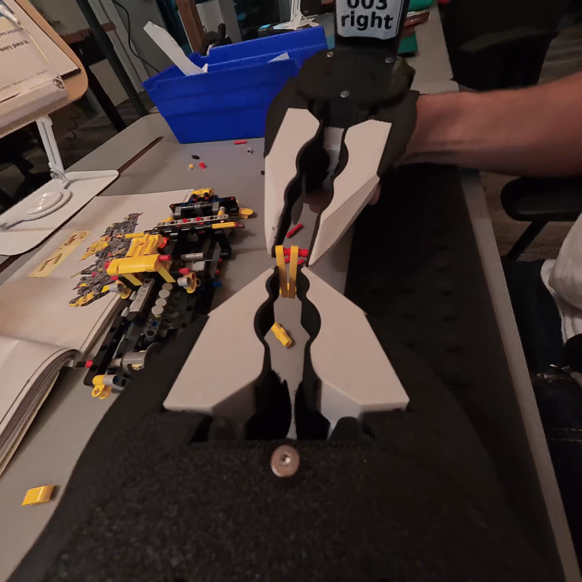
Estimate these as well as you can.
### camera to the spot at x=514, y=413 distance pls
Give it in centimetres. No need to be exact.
approx. 12 cm

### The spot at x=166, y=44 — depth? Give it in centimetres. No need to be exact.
approx. 36 cm

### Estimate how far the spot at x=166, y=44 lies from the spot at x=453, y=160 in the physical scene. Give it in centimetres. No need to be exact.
approx. 43 cm

